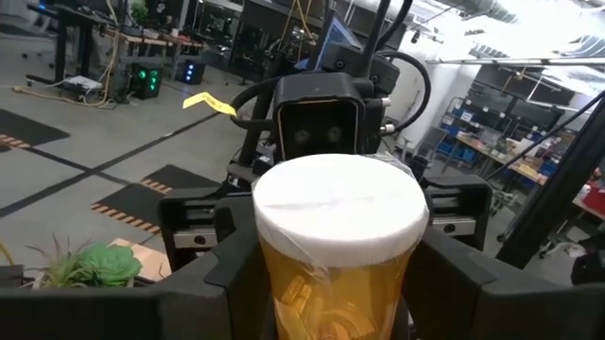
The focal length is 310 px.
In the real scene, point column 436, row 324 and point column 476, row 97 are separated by 543.5 centimeters, point to point.
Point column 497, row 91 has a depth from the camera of 457.6 centimeters.
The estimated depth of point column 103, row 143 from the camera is 284.5 centimeters.
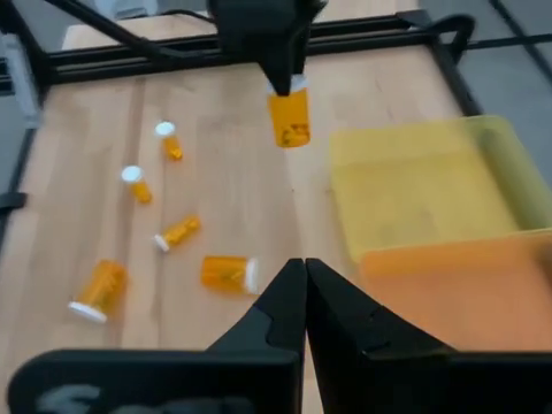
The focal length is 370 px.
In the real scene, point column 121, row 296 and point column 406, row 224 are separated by 39.1 centimeters, point to point.
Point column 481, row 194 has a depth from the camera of 53.4 centimeters.
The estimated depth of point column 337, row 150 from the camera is 54.1 centimeters.
